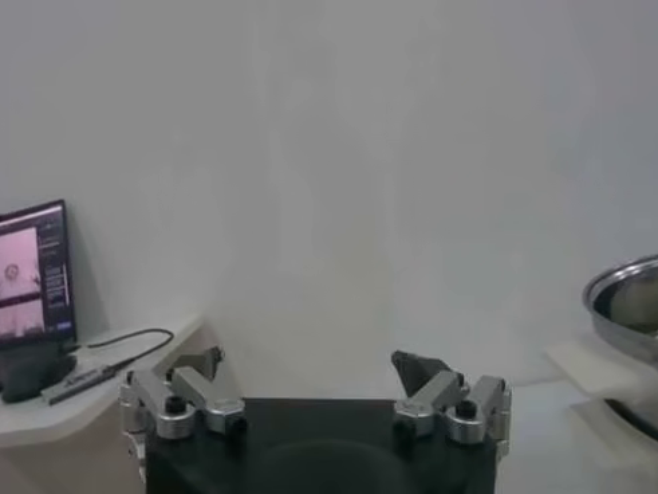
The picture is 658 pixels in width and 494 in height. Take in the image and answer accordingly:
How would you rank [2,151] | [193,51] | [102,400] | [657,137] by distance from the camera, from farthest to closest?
[2,151] > [193,51] > [657,137] > [102,400]

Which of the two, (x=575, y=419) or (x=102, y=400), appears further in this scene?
(x=102, y=400)

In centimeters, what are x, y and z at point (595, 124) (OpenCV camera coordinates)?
(37.0, -17.1, 64.5)

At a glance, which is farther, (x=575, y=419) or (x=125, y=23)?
(x=125, y=23)

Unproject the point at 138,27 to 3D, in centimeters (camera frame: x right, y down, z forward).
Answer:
(-32.7, -37.6, 72.8)

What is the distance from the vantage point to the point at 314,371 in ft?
2.412

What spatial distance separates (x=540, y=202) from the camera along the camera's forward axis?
66.5 centimetres

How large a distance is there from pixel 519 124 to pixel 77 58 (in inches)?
29.39

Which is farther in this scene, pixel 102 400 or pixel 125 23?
pixel 125 23

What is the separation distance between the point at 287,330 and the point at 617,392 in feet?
1.648

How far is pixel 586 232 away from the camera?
661mm

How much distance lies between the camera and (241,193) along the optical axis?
0.725m

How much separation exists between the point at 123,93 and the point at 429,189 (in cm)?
54.4

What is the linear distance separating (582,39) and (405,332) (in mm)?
484

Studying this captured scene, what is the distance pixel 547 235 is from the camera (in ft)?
2.190

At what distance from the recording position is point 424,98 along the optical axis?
2.213 ft

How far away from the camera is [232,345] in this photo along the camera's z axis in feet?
2.463

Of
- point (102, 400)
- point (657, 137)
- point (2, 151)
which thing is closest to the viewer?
point (102, 400)

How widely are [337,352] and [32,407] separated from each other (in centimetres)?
43.3

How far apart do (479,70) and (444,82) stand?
0.165ft

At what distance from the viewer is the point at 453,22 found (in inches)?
25.94

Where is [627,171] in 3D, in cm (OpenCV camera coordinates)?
(41.3, -10.5, 64.5)

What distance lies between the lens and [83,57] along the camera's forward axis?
0.747 m
